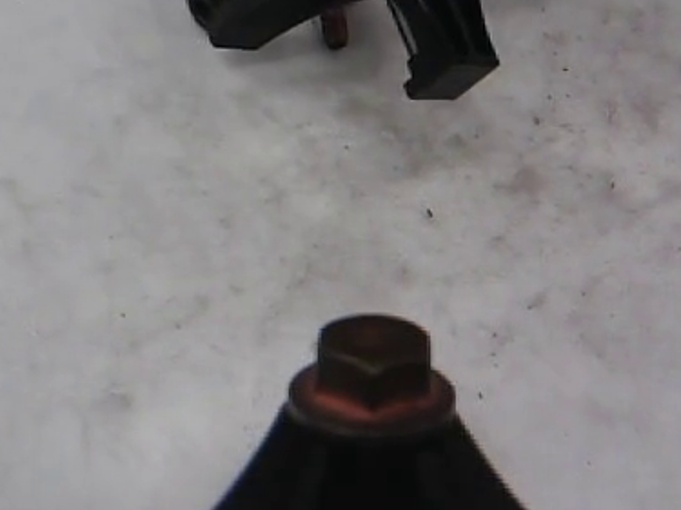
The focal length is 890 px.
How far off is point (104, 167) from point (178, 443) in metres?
0.099

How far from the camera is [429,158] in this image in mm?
335

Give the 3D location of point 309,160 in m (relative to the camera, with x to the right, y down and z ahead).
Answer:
(-0.011, -0.034, 0.325)

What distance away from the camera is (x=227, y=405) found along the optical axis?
0.921 ft

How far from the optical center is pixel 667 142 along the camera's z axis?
14.22 inches

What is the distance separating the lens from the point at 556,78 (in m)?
0.364

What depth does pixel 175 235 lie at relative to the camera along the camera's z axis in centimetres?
30.2

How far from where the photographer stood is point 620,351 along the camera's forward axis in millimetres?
316

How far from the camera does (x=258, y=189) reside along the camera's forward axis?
31.5cm

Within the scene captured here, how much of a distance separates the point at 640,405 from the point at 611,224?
0.070 metres

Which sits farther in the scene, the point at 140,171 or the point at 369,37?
the point at 369,37

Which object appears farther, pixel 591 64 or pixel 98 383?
pixel 591 64

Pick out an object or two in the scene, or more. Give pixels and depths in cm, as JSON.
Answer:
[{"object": "bolt", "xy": [371, 371], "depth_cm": 9.8}]

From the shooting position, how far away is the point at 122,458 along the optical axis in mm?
268

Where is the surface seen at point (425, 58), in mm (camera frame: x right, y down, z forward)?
(24, -55, 247)

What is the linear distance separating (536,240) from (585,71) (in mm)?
87

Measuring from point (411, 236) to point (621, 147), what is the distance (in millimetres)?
101

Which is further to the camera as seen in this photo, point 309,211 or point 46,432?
point 309,211
